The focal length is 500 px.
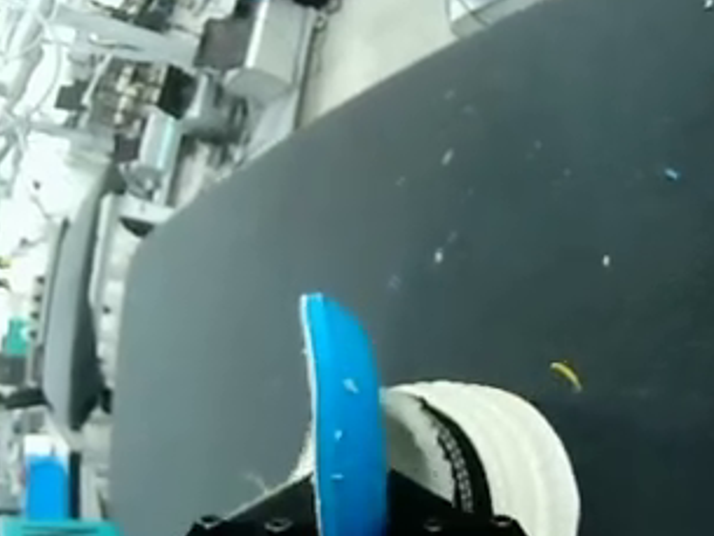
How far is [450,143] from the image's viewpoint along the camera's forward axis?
20.5cm

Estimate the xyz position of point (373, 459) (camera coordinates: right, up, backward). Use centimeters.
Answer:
(0.3, -3.6, -8.9)

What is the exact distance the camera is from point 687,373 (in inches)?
4.42

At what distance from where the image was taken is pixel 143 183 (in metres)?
3.168

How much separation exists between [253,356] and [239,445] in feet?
0.190

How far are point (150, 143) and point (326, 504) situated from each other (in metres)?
3.282

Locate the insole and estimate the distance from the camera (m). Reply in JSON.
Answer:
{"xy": [340, 476], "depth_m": 0.085}

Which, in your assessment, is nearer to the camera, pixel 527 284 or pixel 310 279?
pixel 527 284

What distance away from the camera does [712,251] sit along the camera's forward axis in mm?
113

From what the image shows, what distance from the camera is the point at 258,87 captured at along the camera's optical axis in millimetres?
1876

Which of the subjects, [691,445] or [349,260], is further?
[349,260]

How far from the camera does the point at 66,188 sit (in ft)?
11.730

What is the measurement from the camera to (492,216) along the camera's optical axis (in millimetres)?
180

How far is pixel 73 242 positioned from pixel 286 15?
1241 millimetres

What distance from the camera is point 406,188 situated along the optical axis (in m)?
0.221

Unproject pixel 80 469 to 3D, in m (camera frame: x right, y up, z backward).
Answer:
(-0.731, -0.520, -1.080)

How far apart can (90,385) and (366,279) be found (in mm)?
1131

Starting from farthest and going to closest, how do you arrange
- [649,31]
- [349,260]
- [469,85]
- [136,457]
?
[136,457] > [349,260] > [469,85] > [649,31]
